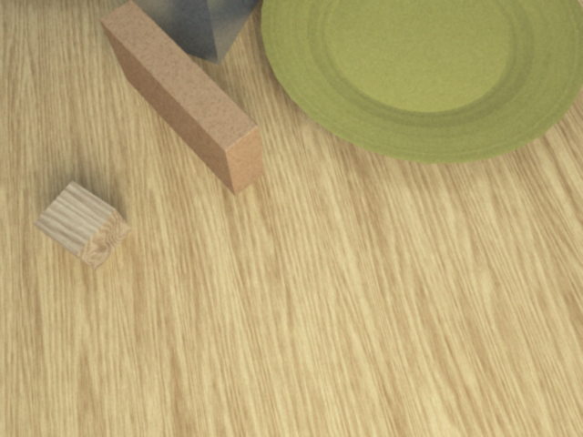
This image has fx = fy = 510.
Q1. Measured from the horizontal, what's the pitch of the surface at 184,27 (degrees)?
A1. 90 degrees

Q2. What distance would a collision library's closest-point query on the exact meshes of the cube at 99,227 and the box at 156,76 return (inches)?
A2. 2.3 inches

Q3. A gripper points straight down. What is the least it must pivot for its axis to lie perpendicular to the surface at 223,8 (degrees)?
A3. 90 degrees

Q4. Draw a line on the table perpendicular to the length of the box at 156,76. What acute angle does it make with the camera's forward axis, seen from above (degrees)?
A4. 48 degrees

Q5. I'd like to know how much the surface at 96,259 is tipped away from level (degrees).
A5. 90 degrees

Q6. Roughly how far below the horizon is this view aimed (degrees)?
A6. 68 degrees

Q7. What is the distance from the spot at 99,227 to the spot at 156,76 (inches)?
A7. 3.4 inches

